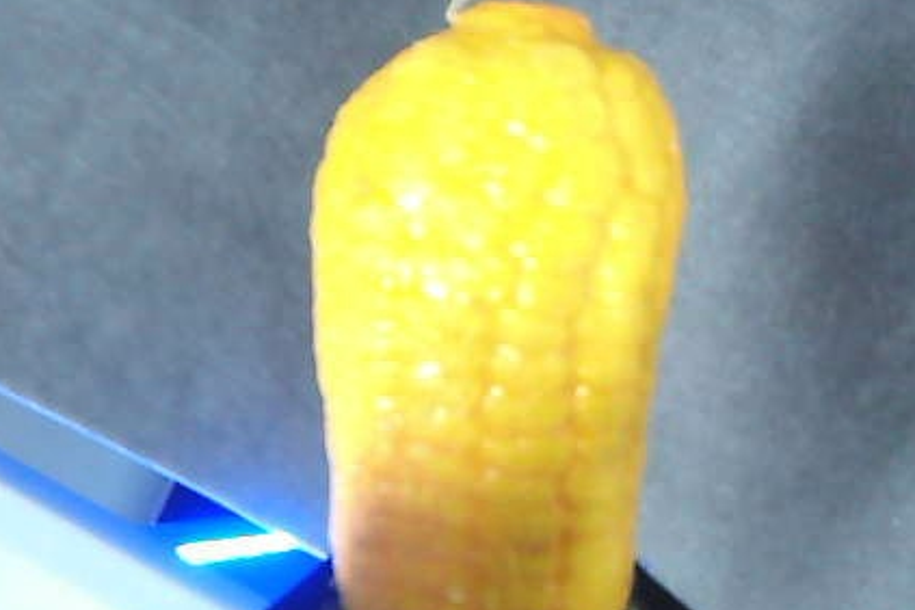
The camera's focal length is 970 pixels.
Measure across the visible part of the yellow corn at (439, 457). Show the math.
Real size ≈ 3.4 cm
Edge pixels: (329, 457), (643, 457)
Size in pixels = 643 - 329 = 314 px
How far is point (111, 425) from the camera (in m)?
0.304
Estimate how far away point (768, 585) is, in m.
0.271
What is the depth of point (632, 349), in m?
0.101
